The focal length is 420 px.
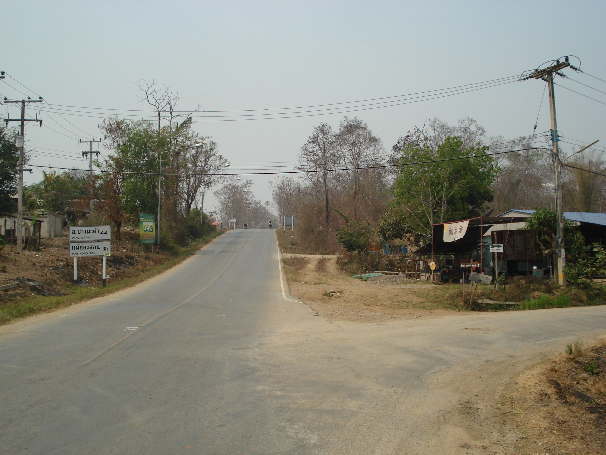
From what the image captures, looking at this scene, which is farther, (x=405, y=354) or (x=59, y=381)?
(x=405, y=354)

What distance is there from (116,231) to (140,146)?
28.7ft

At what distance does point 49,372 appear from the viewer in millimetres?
7016

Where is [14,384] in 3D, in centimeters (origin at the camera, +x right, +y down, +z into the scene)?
(-438, 238, 640)

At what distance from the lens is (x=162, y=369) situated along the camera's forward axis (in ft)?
23.7

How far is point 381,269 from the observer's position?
3141 centimetres

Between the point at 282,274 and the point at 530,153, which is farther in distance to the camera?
the point at 530,153

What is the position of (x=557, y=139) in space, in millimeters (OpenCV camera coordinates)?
(11806, -4060, 19531)

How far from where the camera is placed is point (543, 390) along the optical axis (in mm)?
6039

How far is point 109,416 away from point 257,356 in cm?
348

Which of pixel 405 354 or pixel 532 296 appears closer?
pixel 405 354

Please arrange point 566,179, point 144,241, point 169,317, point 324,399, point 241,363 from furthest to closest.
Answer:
1. point 566,179
2. point 144,241
3. point 169,317
4. point 241,363
5. point 324,399

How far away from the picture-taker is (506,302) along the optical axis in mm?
16797

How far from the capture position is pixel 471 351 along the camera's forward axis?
8594 mm

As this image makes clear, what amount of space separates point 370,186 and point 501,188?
21.0 m

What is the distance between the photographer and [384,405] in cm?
565

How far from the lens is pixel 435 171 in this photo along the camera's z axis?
33938mm

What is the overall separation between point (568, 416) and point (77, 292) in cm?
2053

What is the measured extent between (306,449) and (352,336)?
6.42 meters

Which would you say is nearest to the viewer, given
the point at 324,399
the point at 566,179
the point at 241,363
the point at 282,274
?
the point at 324,399

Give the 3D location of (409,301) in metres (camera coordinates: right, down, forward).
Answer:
(4.55, 3.17, 17.98)

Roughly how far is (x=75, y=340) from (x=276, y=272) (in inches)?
878

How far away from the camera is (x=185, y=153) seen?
165 ft
